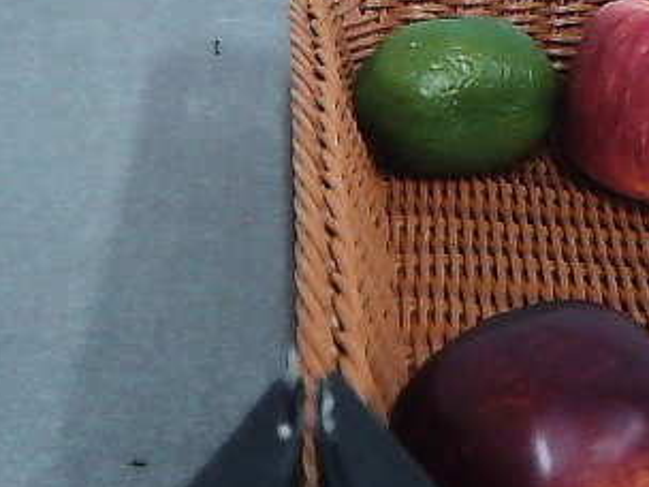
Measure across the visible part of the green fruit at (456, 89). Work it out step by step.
Physical size ≈ 5.7 cm
Endpoints: (452, 17), (462, 174)
Size in pixels = √((462 − 452)² + (174 − 17)²) = 157 px
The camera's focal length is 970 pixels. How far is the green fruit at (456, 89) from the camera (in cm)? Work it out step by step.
Depth = focal length × physical size / size in pixels = 970 × 5.7 / 157 = 35.2 cm
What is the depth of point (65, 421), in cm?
26.7
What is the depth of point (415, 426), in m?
0.213
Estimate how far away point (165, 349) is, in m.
0.293
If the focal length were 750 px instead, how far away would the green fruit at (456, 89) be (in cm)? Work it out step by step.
Depth = focal length × physical size / size in pixels = 750 × 5.7 / 157 = 27.2 cm
